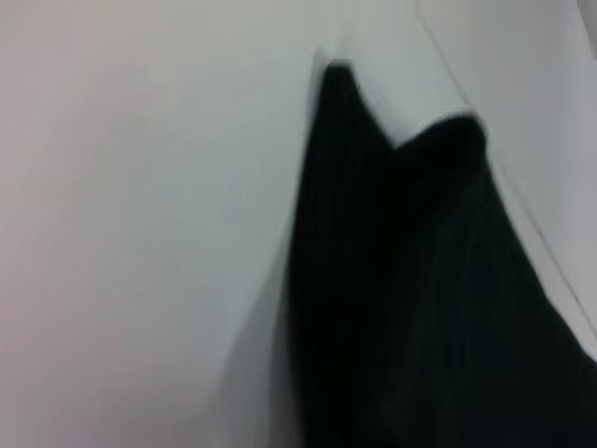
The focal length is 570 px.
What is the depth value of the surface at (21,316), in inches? Approximately 5.2 inches.
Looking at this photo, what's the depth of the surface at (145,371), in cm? Approximately 15.6 centimeters.
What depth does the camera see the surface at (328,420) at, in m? Approximately 0.219 meters.
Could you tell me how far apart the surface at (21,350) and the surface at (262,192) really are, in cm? Approximately 10.3 centimeters.
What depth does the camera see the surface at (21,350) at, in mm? Approximately 131 millimeters.
